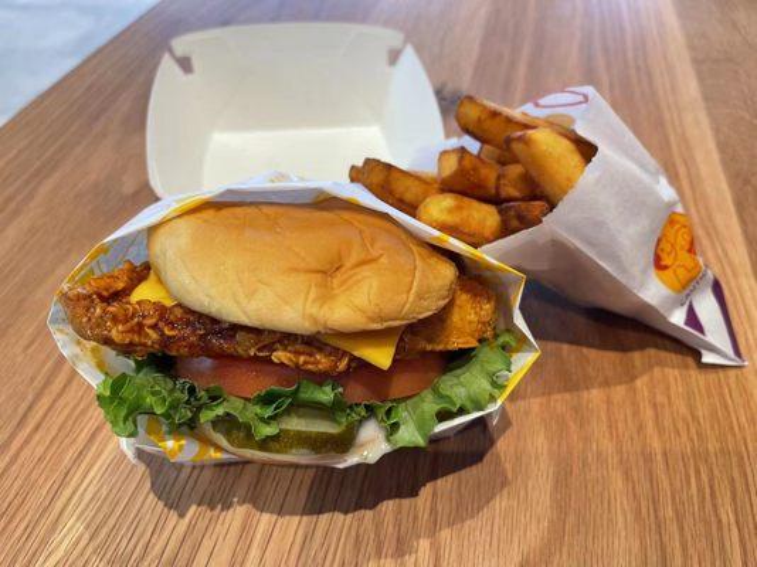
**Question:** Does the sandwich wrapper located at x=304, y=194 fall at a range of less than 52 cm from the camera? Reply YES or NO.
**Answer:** YES.

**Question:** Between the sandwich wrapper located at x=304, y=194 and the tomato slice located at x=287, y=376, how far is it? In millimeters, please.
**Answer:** About 61 mm.

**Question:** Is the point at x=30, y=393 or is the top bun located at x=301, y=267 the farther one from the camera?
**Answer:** The point at x=30, y=393.

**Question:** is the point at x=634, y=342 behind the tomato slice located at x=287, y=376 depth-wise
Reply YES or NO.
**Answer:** YES.

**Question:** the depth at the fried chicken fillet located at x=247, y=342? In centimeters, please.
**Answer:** About 29.7 cm.

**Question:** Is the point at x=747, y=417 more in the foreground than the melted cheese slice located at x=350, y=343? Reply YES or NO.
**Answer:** NO.

